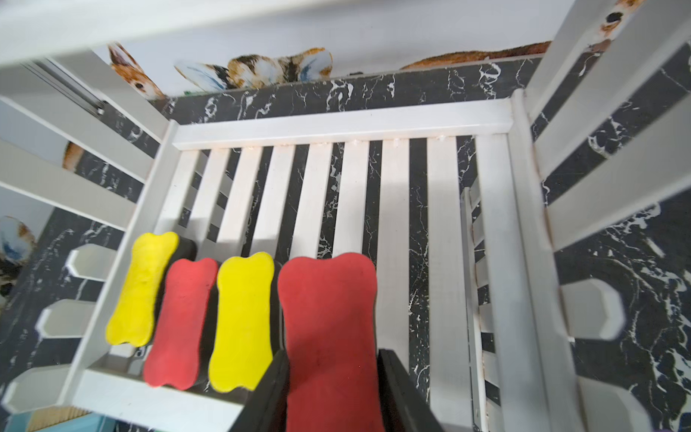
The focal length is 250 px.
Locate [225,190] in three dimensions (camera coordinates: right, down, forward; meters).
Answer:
(-0.103, -0.020, 0.212)

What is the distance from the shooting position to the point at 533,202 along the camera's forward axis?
146mm

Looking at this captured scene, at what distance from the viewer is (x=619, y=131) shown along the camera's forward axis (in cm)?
29.8

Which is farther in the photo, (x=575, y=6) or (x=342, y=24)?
(x=342, y=24)

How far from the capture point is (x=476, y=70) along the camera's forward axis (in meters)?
0.368

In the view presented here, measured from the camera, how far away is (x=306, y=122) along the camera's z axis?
0.205 metres

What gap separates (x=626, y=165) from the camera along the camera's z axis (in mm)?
95

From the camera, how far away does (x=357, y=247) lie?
16.9cm

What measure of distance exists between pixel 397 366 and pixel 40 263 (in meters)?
0.606

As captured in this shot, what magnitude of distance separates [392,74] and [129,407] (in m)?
0.450

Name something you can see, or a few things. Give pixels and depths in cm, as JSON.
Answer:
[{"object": "red eraser", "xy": [330, 303], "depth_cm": 8.9}]

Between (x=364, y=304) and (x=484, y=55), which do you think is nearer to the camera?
(x=364, y=304)

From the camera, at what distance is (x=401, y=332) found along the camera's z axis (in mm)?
144

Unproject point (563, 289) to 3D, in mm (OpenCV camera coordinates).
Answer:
(105, 33, 125)

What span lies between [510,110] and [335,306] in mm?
173

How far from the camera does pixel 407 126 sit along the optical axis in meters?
0.189

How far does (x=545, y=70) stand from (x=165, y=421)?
11.32 inches

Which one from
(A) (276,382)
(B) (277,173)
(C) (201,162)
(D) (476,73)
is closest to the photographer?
(A) (276,382)
